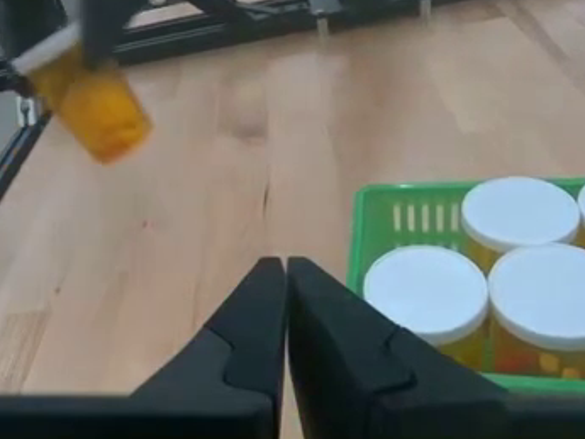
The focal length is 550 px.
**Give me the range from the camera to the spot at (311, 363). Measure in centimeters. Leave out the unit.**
8.7

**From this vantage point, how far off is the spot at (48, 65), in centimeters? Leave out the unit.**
25.0

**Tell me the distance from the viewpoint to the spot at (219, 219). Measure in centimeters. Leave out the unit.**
37.6

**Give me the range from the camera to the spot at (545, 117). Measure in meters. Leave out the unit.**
0.408

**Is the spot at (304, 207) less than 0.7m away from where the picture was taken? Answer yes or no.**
Yes.

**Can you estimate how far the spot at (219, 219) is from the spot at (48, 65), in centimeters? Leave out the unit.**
16.0

